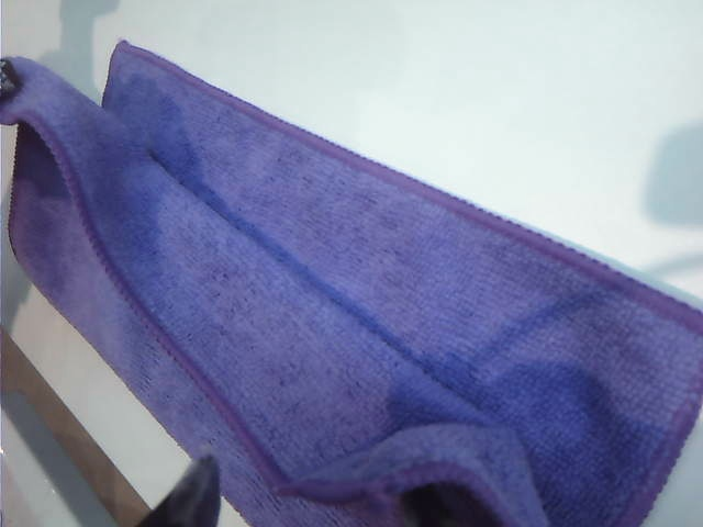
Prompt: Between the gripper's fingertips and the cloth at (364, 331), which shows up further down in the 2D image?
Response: The gripper's fingertips

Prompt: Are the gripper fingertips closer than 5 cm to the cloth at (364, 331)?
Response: No

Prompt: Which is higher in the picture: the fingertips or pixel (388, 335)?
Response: Pixel (388, 335)

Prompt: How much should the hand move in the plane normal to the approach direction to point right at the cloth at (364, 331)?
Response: Right by 1.0 cm, down by 2.5 cm

